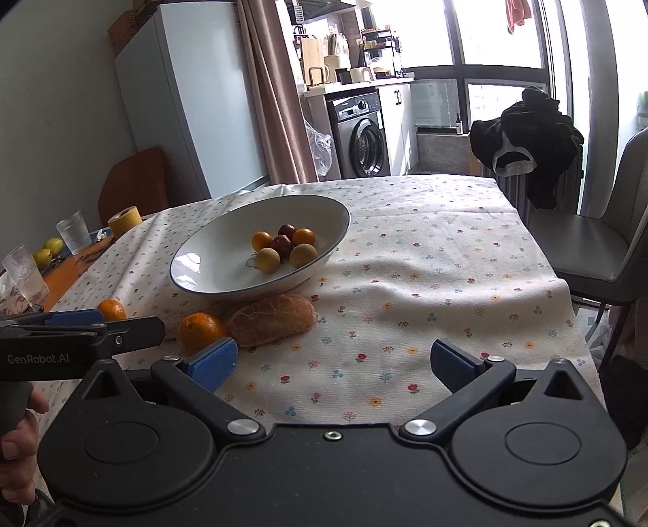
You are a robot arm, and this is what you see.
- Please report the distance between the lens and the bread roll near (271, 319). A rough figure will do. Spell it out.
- nine inches
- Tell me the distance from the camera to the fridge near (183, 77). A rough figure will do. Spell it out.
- thirty-three inches
